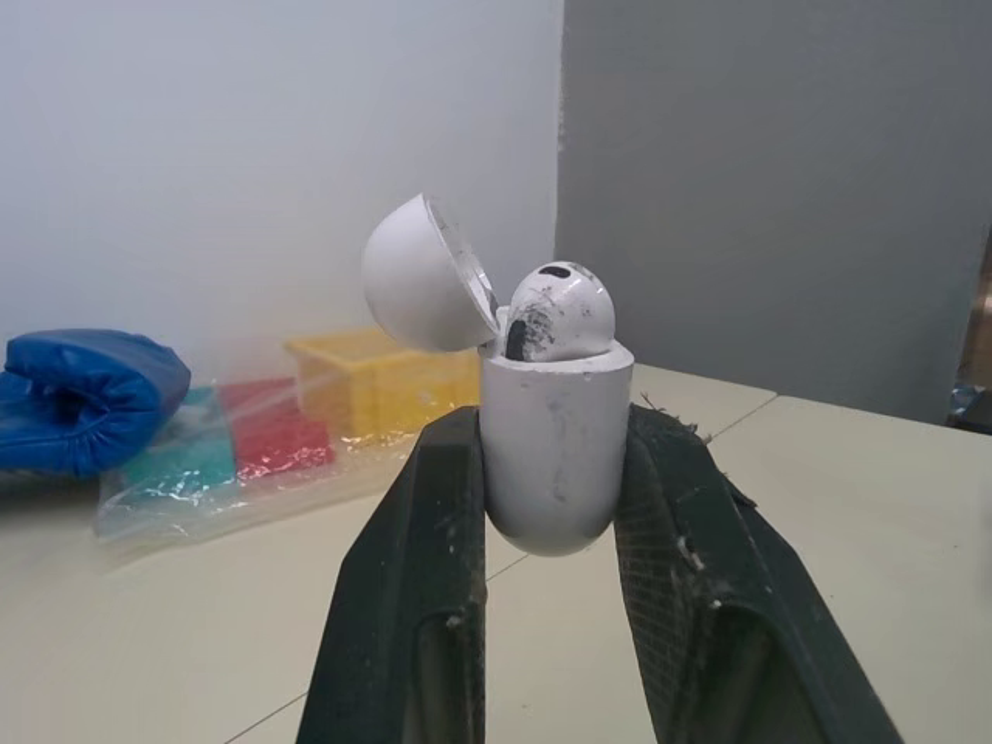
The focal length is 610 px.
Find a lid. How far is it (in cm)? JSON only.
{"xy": [428, 293], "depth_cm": 7.6}
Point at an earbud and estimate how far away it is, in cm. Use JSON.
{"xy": [563, 318], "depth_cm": 7.6}
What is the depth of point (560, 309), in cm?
7.6
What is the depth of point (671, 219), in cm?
82.1
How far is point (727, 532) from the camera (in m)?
0.064
